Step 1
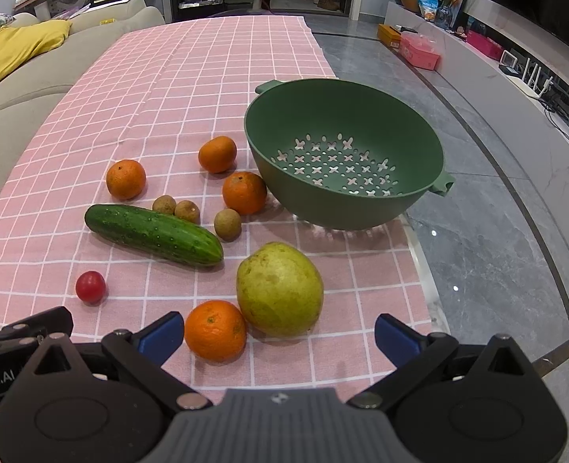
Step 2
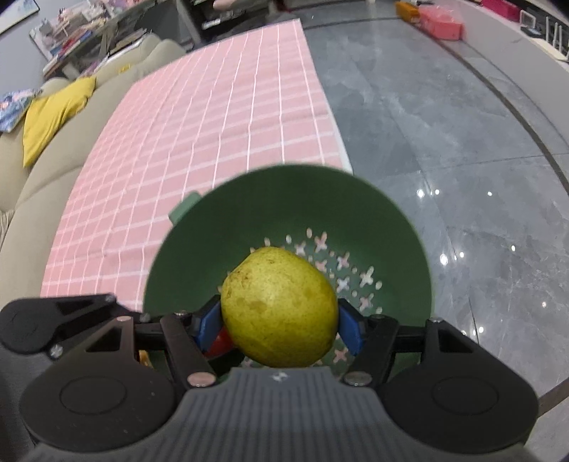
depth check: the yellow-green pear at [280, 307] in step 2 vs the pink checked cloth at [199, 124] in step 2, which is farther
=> pink checked cloth
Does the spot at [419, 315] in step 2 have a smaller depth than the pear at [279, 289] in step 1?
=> yes
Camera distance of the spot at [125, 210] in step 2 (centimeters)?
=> 37
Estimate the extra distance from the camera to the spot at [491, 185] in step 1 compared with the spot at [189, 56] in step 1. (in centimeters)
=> 44
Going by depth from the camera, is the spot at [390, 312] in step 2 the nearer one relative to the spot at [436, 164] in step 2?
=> yes
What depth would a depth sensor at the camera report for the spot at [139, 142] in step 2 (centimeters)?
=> 46
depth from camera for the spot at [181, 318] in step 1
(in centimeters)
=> 12
